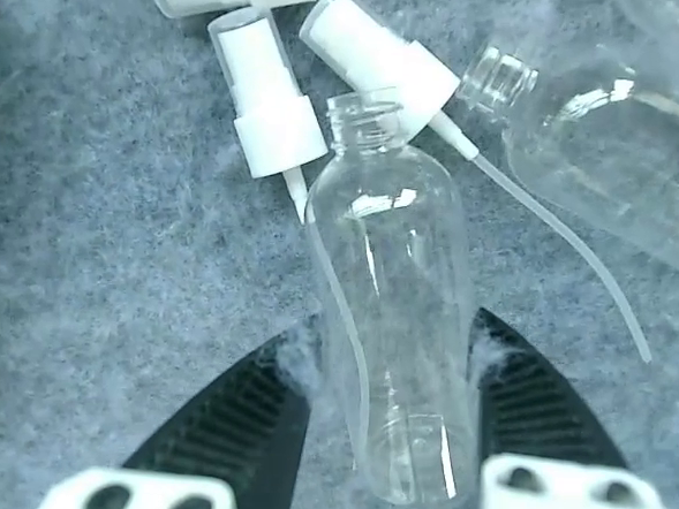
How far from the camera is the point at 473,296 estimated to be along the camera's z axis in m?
0.166

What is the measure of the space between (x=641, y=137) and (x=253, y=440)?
0.450 ft

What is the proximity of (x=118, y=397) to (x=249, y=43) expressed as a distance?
4.84 inches

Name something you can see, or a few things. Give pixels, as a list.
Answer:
- uncapped clear plastic bottle (394, 253)

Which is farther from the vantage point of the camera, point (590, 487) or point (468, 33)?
point (468, 33)

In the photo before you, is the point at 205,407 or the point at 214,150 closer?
the point at 205,407

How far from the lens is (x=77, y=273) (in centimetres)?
16.7

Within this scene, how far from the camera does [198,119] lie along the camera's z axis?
15.4cm

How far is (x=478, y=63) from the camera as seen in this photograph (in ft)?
0.488

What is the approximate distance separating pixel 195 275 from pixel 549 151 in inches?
4.54

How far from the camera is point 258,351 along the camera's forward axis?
4.72 inches

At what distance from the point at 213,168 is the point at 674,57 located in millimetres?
137

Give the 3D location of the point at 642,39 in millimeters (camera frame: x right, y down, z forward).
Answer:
(85, -60, 146)

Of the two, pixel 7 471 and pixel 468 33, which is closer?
pixel 468 33

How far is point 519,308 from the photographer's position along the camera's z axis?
0.546 feet

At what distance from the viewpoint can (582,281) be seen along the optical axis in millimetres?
164

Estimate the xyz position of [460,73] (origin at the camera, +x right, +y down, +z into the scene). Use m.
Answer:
(0.035, -0.052, 0.150)

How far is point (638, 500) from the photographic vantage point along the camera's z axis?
0.071 meters
